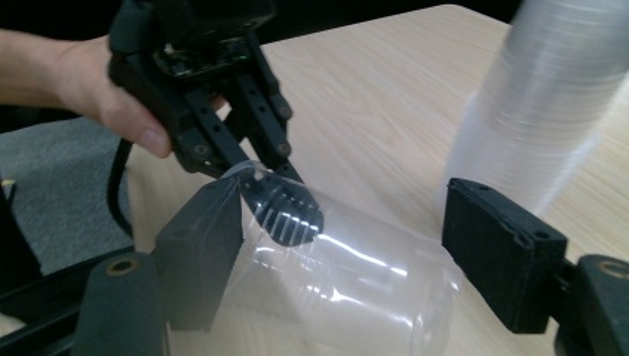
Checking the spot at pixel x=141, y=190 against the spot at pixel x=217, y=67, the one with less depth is the spot at pixel x=217, y=67.
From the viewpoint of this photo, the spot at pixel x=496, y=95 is 178 millimetres away.
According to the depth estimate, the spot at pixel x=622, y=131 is 325 millimetres from the camera.
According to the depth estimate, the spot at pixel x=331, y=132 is 337 millimetres from the camera.
